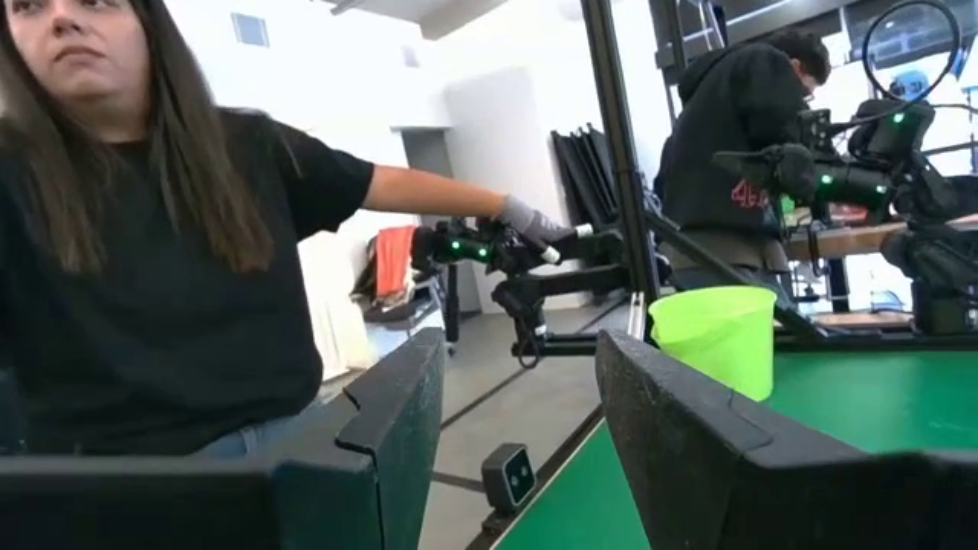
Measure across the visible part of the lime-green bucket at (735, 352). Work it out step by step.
Actual size ≈ 12.9 cm
Opposite edges: (655, 339), (772, 343)
Apparent size = √((772 − 655)² + (343 − 339)²) = 117 px
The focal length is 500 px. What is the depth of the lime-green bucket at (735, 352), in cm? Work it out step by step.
Depth = focal length × actual size / apparent size = 500 × 12.9 / 117 = 55.1 cm
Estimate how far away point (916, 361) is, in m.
0.584
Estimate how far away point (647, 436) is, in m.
0.082
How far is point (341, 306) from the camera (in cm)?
452.7
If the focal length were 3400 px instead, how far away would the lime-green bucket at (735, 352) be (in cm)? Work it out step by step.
Depth = focal length × actual size / apparent size = 3400 × 12.9 / 117 = 374.9 cm
